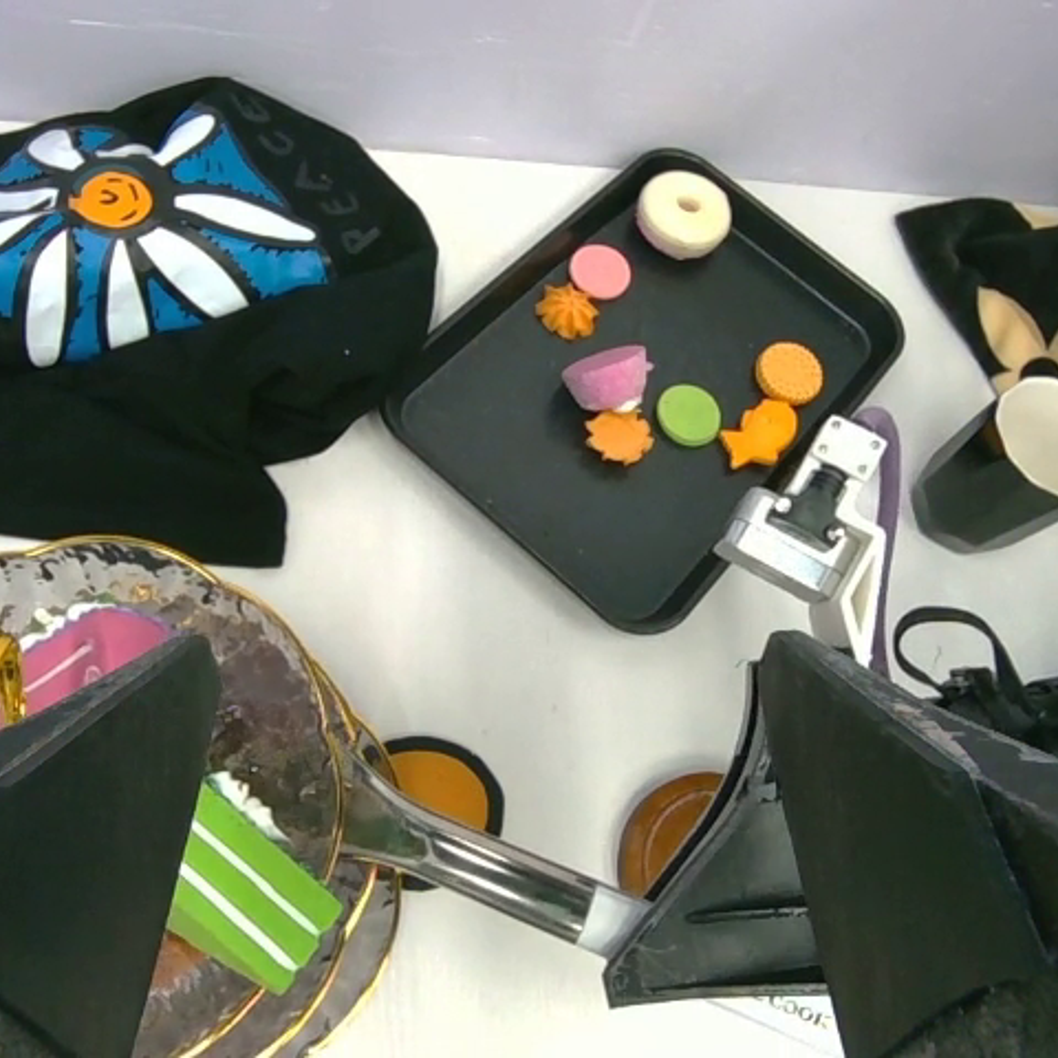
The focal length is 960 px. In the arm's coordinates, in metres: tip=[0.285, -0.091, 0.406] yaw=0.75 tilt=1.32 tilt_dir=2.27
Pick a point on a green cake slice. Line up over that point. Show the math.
Green cake slice: at (254, 913)
Where the gripper would land: (375, 881)
Offset right in the picture: about -0.042 m
Offset up in the picture: about -0.030 m
Picture right, in the arm's axes = (cos(yaw), sin(yaw)) = (cos(0.75), sin(0.75)) = (0.732, 0.682)
Picture up, in the arm's axes = (-sin(yaw), cos(yaw)) = (-0.682, 0.732)
Move = offset right * picture right + offset up * picture up = -0.042 * (0.732, 0.682) + (-0.030) * (-0.682, 0.732) = (-0.010, -0.051) m
Target = tip + move = (0.285, -0.091) + (-0.010, -0.051) = (0.275, -0.142) m
Distance to move = sqrt((-0.010)^2 + (-0.051)^2) = 0.052 m
Lined up already (within 0.02 m)? 0.052 >= 0.02, so no
